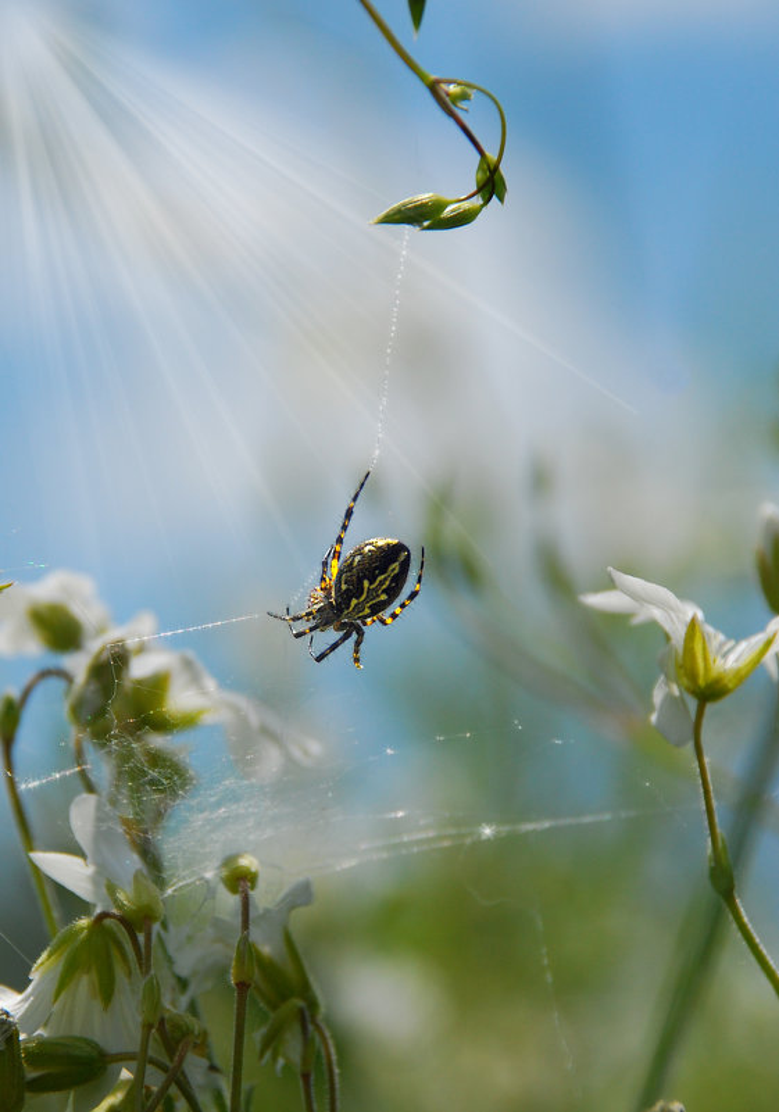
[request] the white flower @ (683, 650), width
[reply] I'd estimate 1.7 cm.
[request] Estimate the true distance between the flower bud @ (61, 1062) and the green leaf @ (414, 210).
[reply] They're about 7.7 cm apart.
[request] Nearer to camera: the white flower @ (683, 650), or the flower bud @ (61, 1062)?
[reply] The flower bud is closest.
